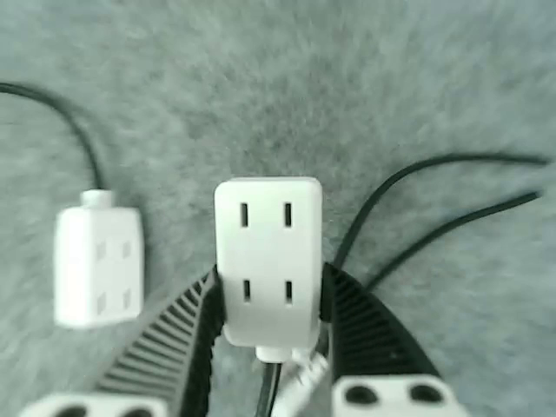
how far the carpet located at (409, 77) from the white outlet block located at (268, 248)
approx 10.7 centimetres

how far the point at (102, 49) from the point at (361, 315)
approx 15.6 centimetres

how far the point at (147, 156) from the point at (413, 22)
approx 12.9 centimetres

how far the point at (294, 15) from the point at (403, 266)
approx 11.9 centimetres

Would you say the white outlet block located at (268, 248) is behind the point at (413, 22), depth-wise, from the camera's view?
No.

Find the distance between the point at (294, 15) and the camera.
I'd estimate 17.1 centimetres.

